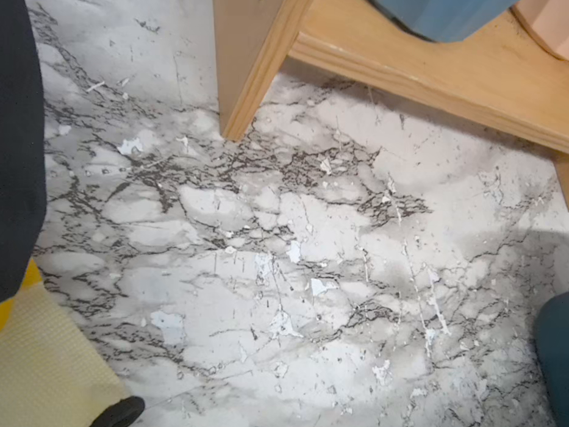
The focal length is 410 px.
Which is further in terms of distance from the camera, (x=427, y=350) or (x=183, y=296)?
(x=427, y=350)

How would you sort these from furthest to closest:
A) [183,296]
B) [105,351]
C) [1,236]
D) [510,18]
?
[510,18] → [183,296] → [105,351] → [1,236]

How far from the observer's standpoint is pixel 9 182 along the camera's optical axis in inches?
6.03

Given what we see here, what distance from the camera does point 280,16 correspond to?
0.181 meters

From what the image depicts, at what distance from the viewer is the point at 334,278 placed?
242 millimetres

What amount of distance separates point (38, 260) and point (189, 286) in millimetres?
65

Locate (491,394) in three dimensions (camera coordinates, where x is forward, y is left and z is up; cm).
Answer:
(26.0, -13.9, -11.4)

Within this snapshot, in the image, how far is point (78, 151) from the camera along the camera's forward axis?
0.204 metres

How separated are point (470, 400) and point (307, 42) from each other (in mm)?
220

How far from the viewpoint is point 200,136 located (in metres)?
0.239

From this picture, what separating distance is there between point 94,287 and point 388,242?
7.07 inches

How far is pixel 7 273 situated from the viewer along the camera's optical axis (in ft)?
0.480

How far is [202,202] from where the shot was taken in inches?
8.77

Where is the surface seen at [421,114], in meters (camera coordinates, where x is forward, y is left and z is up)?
(0.344, -0.112, 0.072)

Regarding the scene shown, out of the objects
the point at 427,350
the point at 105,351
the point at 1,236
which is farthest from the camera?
the point at 427,350

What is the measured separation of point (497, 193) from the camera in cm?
35.2

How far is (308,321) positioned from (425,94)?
0.131 meters

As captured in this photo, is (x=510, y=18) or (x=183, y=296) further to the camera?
(x=510, y=18)

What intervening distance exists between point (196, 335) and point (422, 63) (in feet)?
0.575

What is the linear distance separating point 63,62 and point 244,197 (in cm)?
10.9

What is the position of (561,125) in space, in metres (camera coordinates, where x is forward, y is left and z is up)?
(0.282, -0.186, 0.054)

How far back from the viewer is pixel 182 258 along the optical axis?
20.5cm

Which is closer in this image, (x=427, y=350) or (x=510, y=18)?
(x=427, y=350)
